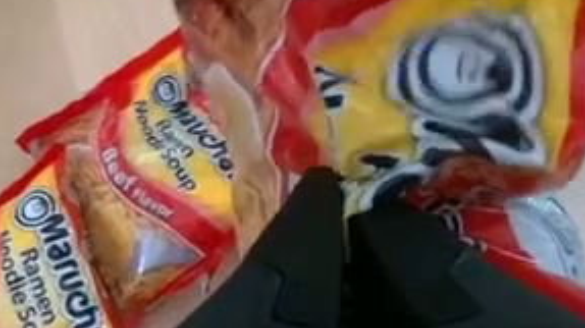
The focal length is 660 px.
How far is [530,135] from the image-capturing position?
99 mm

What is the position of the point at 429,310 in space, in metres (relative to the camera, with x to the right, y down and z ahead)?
(0.013, 0.014, 0.065)

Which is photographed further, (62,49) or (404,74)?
(62,49)

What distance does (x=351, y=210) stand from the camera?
0.295 ft

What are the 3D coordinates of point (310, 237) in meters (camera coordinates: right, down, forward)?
(0.002, 0.008, 0.080)

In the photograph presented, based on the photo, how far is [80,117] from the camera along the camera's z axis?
15.25 inches

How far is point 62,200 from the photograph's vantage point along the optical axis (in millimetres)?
347

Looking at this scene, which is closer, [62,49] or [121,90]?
[121,90]

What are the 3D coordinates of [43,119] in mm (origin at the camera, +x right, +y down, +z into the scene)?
(-159, -29, 416)

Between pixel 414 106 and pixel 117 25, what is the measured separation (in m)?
0.373

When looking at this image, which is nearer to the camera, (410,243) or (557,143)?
(410,243)

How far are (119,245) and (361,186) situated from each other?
10.88 inches

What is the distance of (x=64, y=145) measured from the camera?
370 millimetres

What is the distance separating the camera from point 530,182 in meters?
0.103

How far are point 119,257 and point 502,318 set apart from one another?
0.310 meters

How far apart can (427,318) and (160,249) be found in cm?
29.4

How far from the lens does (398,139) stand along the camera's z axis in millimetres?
102

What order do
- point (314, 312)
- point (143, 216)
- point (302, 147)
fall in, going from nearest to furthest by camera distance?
point (314, 312) < point (302, 147) < point (143, 216)

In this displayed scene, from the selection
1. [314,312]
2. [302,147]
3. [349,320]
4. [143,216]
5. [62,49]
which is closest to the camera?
[314,312]

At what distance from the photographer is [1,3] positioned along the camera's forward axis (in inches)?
17.81

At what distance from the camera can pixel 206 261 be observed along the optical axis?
35.2 cm

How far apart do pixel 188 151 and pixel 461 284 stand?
0.297m
